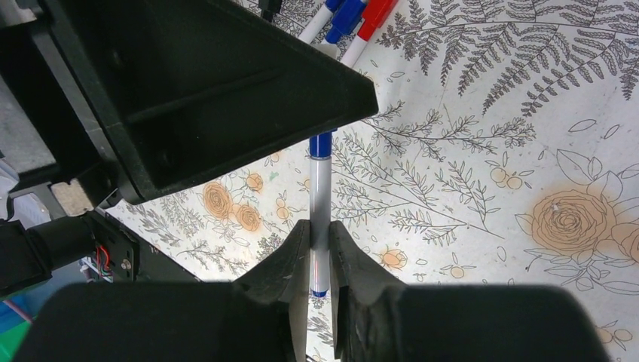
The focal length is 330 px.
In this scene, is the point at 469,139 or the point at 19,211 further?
the point at 19,211

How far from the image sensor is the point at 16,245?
1.215 ft

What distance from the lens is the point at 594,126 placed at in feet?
0.581

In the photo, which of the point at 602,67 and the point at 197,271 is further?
the point at 197,271

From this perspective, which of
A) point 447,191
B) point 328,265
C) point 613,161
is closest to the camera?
point 328,265

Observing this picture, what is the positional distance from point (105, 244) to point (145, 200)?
0.435 m

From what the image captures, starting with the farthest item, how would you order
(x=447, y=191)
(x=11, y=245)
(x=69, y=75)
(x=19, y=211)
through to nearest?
1. (x=19, y=211)
2. (x=11, y=245)
3. (x=447, y=191)
4. (x=69, y=75)

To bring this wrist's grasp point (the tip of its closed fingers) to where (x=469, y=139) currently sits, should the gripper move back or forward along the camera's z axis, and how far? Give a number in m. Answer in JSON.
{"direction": "forward", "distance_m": 0.059}

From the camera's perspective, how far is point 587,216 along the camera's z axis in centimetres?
19.0

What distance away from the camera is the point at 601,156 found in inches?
7.05

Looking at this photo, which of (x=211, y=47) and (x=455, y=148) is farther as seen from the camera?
(x=455, y=148)

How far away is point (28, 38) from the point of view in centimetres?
7.7

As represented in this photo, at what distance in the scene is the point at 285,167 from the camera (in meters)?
0.281

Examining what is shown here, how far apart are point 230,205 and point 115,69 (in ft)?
0.808

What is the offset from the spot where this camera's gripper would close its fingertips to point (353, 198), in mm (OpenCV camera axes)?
(25, -7, 109)

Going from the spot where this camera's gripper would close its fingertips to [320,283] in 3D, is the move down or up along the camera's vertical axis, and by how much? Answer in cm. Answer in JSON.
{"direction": "down", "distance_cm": 2.7}

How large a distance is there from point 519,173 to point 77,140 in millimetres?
219

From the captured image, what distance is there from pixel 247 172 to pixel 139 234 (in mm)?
216

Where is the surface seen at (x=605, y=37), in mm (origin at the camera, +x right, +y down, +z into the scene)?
(145, -76, 165)

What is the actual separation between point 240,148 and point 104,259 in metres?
0.462

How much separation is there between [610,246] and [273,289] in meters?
0.214

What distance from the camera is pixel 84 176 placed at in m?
0.081

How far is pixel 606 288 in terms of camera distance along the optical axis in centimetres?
19.5

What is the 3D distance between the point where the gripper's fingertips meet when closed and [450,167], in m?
0.115

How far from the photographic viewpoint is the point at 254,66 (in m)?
0.103

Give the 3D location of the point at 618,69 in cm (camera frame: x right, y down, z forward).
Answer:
(15.2, -6.0, 16.6)

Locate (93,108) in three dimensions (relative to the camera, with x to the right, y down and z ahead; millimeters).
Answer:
(-59, -20, 83)
